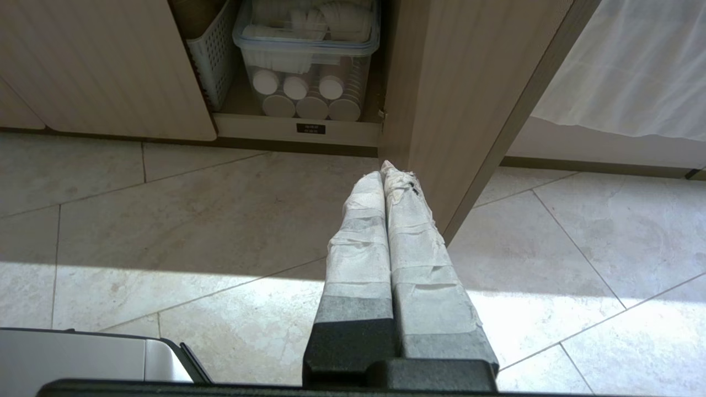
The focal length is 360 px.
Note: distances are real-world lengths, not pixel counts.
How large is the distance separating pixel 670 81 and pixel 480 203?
0.448 meters

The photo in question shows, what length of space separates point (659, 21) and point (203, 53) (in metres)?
0.889

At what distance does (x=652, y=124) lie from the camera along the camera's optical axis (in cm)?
80.0

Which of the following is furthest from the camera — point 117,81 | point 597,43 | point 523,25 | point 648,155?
point 648,155

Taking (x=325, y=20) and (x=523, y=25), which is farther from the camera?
(x=325, y=20)

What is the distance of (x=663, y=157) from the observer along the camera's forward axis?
0.932m

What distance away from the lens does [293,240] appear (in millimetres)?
818

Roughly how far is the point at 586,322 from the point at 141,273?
3.134ft

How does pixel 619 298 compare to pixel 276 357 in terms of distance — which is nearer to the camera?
pixel 276 357

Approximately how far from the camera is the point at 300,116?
901 millimetres

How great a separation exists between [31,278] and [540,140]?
1190 millimetres

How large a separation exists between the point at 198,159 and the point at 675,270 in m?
1.216

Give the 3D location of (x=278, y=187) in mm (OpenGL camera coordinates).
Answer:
(-194, 32, -898)

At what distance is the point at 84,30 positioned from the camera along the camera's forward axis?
658 millimetres

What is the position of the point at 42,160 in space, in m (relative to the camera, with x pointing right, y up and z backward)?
(-0.798, 0.102, -0.898)

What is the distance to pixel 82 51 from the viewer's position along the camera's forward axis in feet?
2.278

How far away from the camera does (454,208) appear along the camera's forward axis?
0.385m

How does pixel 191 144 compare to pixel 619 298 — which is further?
pixel 191 144

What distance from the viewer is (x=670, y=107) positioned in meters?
0.760

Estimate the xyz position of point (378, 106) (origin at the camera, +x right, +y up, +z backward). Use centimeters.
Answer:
(5.4, 22.1, -83.1)

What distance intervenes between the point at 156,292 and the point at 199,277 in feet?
0.286

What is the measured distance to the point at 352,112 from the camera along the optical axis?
88.9 centimetres

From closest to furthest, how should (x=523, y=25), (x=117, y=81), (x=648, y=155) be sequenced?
(x=523, y=25) → (x=117, y=81) → (x=648, y=155)
